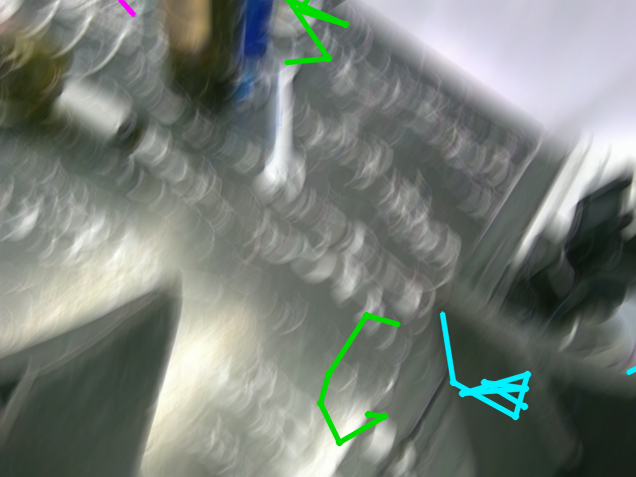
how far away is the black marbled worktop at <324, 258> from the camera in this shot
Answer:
about 40.6 cm
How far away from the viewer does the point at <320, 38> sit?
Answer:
about 58.2 cm
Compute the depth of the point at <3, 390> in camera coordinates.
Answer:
about 6.5 cm
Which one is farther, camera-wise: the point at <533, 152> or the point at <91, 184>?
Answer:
the point at <533, 152>
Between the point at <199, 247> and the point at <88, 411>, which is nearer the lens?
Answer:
the point at <88, 411>
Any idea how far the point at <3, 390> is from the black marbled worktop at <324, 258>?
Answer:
about 34.6 cm
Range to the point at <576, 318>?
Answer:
about 40.7 cm
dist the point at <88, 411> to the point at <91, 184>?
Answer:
about 34.1 cm
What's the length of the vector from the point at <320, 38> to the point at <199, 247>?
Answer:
about 36.3 cm
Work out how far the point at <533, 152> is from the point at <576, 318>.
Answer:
about 26.4 cm
